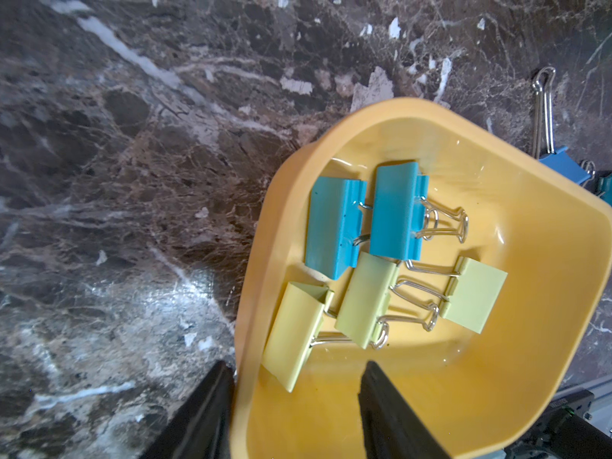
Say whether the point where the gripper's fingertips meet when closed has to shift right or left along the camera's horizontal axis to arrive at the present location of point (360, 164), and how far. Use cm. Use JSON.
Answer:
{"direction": "right", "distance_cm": 3.5}

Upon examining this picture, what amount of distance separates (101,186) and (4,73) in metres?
0.046

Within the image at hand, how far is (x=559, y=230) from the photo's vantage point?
0.183 m

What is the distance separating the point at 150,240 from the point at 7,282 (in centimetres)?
5.7

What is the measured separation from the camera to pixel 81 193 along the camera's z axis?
0.356ft

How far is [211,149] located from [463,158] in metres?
0.122

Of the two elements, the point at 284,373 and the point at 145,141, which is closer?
the point at 145,141

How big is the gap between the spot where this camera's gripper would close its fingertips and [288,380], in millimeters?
56

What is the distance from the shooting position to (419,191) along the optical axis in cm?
15.3

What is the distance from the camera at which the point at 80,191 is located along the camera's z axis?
108 mm

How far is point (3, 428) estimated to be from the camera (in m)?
0.117

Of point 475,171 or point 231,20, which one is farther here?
point 475,171

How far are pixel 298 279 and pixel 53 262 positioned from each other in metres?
0.117

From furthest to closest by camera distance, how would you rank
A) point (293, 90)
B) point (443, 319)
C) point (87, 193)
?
point (443, 319) > point (293, 90) > point (87, 193)

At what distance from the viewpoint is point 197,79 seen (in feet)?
0.379

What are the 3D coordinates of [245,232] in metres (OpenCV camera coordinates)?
(-0.034, 0.002, 0.141)

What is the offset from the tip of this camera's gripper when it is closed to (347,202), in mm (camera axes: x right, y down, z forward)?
(25, -63, 41)

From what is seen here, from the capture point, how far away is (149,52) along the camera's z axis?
106 mm

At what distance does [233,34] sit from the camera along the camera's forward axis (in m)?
0.117

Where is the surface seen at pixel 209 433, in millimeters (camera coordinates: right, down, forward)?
(-27, 53, 71)

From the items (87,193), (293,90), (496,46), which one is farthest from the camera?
(496,46)

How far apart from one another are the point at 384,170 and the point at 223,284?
0.110m

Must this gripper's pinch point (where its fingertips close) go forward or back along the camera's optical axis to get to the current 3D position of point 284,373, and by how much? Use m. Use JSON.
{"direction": "forward", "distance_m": 0.049}

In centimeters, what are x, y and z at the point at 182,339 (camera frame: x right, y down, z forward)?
(-6.9, 5.7, 14.1)

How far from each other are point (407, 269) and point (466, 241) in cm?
5.8

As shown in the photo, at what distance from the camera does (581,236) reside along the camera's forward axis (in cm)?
17.3

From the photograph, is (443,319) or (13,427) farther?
(443,319)
